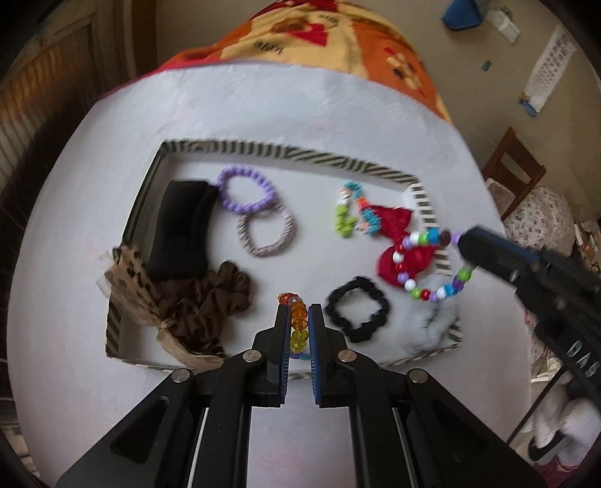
Find the distance between the spot at (172, 83) and the camera. In centimetres, please. Answer: 24.3
Please report the distance between the lens and the spot at (206, 364). In centimetres, please. Answer: 13.0
Between the spot at (175, 392) and the spot at (204, 103), which is further from where the shot was taken? Answer: spot at (204, 103)
Tell me the distance between the camera and the spot at (181, 270). In centimetres, please. Answer: 16.1
Does the spot at (246, 222) sit beyond the 60 cm mark from the camera? Answer: No
How far does the spot at (120, 344) lie from the point of view of this shot, in centimetres? Answer: 13.3
